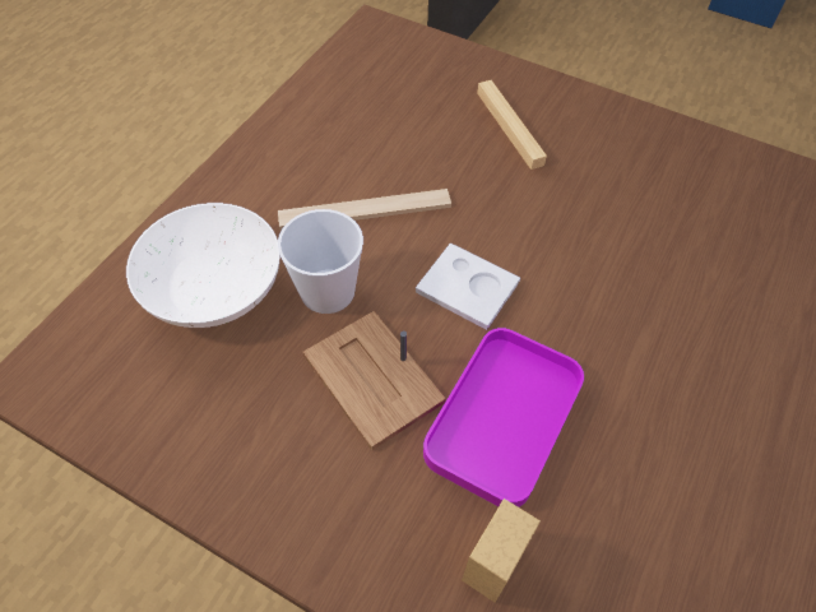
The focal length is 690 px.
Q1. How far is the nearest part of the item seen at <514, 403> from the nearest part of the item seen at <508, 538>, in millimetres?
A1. 21 millimetres

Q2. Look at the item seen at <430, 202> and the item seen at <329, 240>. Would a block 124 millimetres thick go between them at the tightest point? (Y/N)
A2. N

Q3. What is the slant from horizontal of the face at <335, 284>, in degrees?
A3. 81°

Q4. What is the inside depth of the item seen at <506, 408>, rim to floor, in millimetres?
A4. 20 millimetres

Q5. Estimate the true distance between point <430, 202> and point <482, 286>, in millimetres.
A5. 143 millimetres

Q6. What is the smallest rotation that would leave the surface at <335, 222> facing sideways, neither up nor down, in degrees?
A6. 9°

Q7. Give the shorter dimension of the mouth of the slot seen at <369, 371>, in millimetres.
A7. 24 millimetres

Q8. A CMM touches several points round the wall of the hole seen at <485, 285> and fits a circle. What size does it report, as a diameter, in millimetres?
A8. 39 millimetres

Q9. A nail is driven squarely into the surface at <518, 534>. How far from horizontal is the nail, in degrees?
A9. 90°

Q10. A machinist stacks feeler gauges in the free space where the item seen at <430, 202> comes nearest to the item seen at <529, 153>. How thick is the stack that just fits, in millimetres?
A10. 124 millimetres

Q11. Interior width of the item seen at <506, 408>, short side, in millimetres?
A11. 111 millimetres

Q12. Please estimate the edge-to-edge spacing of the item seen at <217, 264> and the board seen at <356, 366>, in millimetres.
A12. 73 millimetres

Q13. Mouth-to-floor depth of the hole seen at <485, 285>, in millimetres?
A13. 9 millimetres

